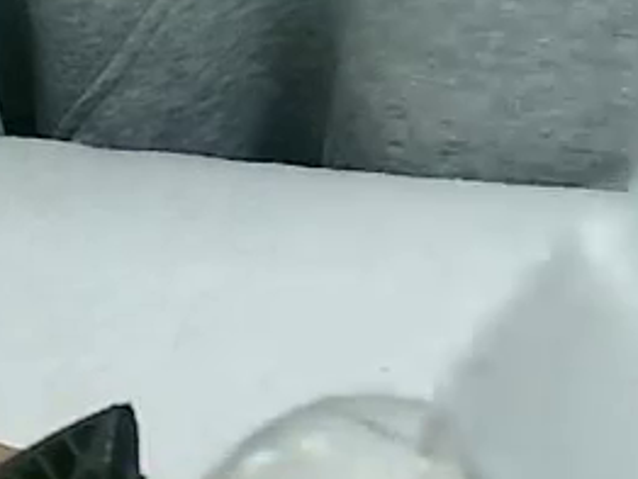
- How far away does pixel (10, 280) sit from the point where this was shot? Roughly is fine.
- 29 cm
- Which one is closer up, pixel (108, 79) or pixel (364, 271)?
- pixel (364, 271)
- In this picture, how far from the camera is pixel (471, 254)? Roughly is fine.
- 30 cm
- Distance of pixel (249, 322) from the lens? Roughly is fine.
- 28 cm
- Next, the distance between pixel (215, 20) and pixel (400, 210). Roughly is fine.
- 10 cm
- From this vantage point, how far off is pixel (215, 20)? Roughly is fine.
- 36 cm
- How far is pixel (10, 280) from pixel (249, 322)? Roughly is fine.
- 7 cm
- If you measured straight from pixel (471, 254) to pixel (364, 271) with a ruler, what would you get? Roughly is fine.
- 3 cm
